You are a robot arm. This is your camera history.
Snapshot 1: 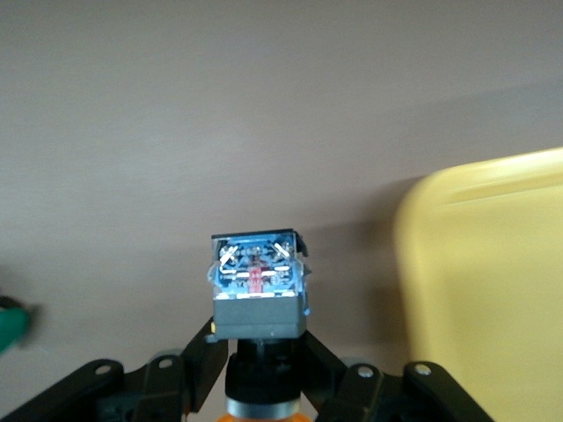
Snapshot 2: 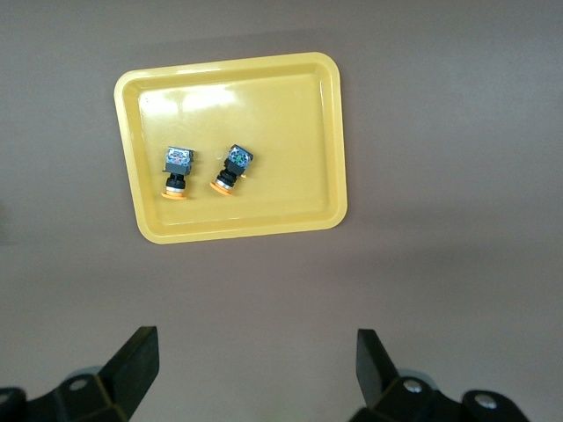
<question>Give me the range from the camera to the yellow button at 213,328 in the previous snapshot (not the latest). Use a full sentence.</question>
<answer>The yellow button at 213,328 in the previous snapshot (not the latest) sits about 0.13 m away.</answer>
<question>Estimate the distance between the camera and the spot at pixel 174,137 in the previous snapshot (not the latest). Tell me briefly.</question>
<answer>Maybe 0.23 m.</answer>
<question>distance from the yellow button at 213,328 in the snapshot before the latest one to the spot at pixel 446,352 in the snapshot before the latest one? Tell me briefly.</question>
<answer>0.17 m</answer>
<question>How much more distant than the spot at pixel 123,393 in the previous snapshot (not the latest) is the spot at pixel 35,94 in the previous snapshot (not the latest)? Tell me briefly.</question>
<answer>Around 0.14 m deeper.</answer>
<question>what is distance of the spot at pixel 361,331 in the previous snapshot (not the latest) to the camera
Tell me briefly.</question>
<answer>I'd say 0.23 m.</answer>
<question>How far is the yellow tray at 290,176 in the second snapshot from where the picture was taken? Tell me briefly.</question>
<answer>The depth is 0.56 m.</answer>
